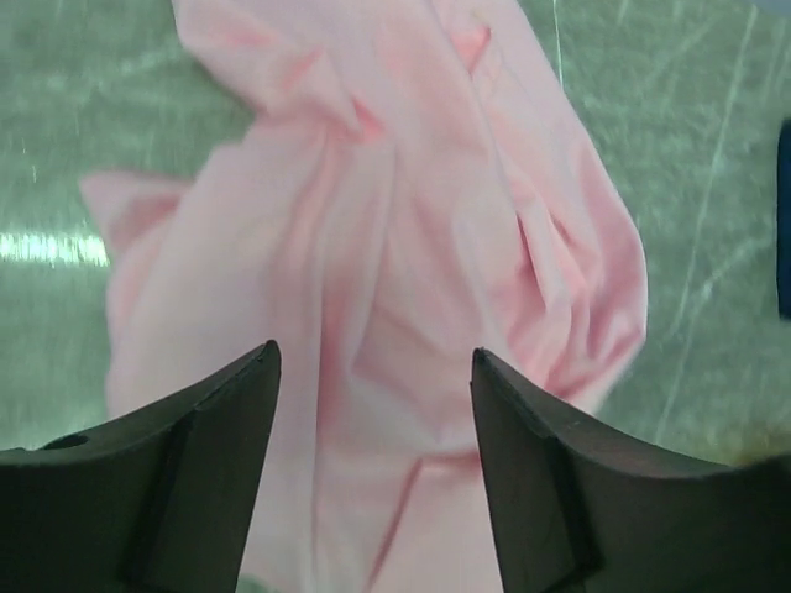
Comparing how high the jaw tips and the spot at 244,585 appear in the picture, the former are higher.
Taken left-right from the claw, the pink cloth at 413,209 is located 16 mm to the right.
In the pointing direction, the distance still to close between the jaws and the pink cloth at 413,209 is 154 mm.
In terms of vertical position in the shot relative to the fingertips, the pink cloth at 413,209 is further up.
